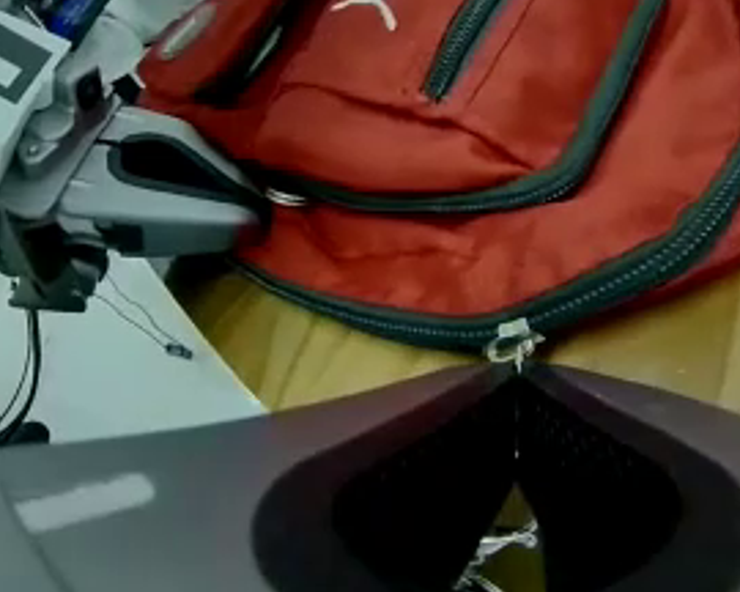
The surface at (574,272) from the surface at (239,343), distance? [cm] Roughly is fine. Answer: About 17 cm
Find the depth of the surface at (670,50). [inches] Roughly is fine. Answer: About 6 in
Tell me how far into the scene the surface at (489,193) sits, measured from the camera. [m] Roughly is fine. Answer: About 0.15 m
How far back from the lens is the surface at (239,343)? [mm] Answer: About 225 mm
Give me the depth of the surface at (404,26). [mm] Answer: About 160 mm
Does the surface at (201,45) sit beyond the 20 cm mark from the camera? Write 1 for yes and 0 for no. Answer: 1
